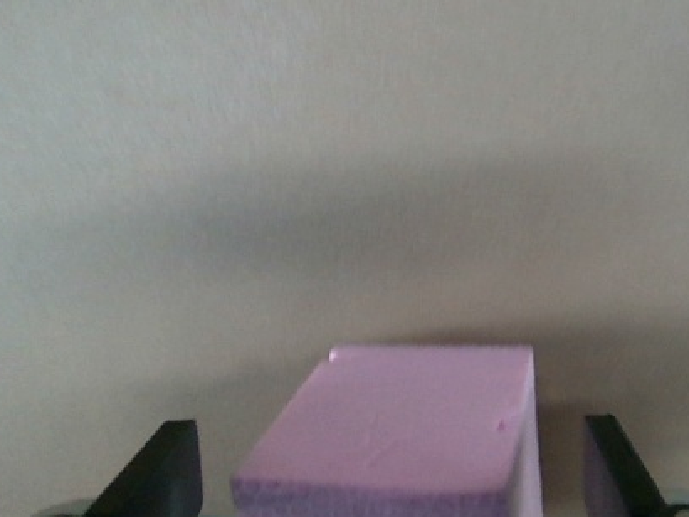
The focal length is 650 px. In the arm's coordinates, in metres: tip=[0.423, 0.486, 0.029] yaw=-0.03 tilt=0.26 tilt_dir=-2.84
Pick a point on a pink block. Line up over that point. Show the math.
Pink block: at (400, 457)
Going straight down, the gripper lands at: (393, 427)
Gap right in the picture ~ 0.009 m
Gap up in the picture ~ 0.007 m, after correcting for the viewing angle (in raw pixels, the point is below the landing spot)
Picture right, in the arm's axes = (cos(yaw), sin(yaw)) = (cos(-0.03), sin(-0.03)) = (1.000, -0.030)
Picture up, in the arm's axes = (-sin(yaw), cos(yaw)) = (0.030, 1.000)
Move = gap right * picture right + gap up * picture up = 0.009 * (1.000, -0.030) + 0.007 * (0.030, 1.000) = (0.009, 0.007) m
New position = tip + move = (0.423, 0.486) + (0.009, 0.007) = (0.432, 0.493) m
Distance to move = sqrt(0.009**2 + 0.007**2) = 0.011 m
Lined up before moving (within 0.02 m)? 0.011 < 0.02, so yes
